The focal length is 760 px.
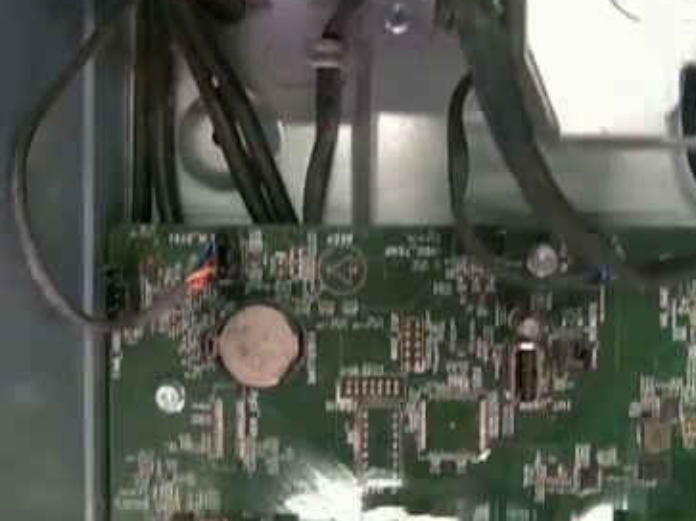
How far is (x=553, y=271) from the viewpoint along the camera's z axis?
18.9 cm

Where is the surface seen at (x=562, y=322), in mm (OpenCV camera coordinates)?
(55, 16, 190)

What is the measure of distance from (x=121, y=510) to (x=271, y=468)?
0.135 ft

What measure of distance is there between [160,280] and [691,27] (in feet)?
0.460

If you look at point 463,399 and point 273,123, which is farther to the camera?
point 273,123

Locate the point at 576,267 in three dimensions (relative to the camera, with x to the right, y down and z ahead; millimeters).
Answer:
(58, 2, 190)

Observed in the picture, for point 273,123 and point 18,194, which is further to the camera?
point 273,123

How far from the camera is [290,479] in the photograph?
0.197 metres

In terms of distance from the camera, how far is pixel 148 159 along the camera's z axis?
214 mm

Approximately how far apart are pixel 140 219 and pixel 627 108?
14.1cm

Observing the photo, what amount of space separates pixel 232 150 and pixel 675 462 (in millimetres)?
142

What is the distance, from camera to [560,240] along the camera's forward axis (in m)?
0.143

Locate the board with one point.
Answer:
[418, 382]

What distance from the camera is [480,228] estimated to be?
0.187 m

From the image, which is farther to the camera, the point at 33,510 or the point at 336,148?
the point at 336,148

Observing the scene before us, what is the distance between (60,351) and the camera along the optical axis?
0.593ft

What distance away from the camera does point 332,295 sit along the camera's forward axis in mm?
196

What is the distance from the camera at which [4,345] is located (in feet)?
0.516
